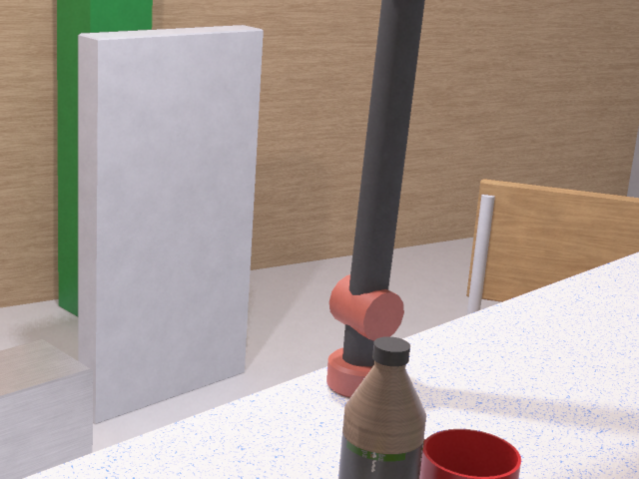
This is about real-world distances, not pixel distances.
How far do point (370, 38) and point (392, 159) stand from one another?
301.3 cm

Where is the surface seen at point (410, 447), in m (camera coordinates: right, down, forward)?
(0.074, 0.169, 0.874)

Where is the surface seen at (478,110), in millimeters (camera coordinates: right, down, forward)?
(664, -539, 4495)

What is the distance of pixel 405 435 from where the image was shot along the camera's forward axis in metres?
0.87

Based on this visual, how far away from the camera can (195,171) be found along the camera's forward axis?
2.90m

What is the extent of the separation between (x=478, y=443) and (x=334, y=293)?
283 millimetres

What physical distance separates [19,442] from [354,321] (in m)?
1.11

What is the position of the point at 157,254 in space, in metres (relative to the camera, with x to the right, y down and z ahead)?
(-0.434, 0.041, 2.885)

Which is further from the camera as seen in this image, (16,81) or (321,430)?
(16,81)

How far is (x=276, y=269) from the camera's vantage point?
4135 millimetres

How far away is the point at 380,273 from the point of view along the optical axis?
3.904 feet

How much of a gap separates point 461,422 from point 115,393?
1879 mm

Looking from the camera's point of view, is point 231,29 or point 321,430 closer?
point 321,430

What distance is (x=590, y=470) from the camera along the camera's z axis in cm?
110.7

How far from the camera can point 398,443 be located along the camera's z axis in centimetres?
86.7

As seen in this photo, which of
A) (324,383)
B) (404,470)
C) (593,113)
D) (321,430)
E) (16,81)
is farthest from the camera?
(593,113)

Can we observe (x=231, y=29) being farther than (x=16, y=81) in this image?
No

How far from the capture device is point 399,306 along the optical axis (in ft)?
3.97

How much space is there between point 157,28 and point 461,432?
2.82 metres

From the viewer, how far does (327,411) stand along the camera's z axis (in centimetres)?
118.9

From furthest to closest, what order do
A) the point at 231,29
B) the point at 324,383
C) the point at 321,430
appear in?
the point at 231,29
the point at 324,383
the point at 321,430

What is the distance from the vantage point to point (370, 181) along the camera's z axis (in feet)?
3.81

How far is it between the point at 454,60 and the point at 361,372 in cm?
328.8
